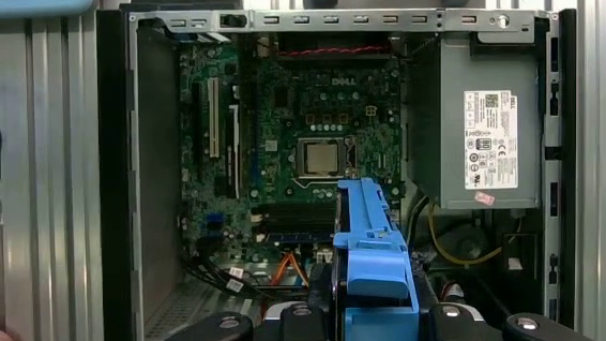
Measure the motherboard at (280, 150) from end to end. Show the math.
Physical span ≈ 24.3 cm
Opposite edges: (182, 152), (402, 149)
Span in the image = √((402 - 182)² + (152 - 149)²) = 220 px
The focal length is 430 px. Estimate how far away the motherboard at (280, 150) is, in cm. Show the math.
Depth = focal length × physical span / span in the image = 430 × 24.3 / 220 = 47.5 cm
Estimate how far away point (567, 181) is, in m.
0.323
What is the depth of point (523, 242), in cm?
33.9
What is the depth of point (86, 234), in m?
0.481
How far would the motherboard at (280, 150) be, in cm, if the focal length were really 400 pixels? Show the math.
Depth = focal length × physical span / span in the image = 400 × 24.3 / 220 = 44.2 cm
